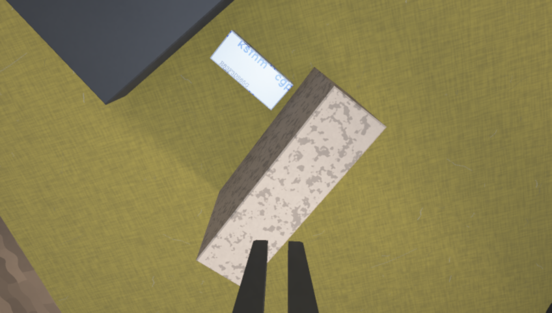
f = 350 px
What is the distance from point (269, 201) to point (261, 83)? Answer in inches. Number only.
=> 3.5
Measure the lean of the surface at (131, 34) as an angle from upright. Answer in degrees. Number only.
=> 90
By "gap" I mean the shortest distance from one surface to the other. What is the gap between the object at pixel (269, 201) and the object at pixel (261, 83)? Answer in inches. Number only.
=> 0.2
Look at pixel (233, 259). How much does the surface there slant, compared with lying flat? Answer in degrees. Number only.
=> 0
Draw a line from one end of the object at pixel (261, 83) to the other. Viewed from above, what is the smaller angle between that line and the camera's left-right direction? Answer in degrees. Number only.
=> 41
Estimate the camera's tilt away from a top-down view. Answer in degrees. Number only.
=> 20
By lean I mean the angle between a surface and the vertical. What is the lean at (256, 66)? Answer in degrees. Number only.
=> 90
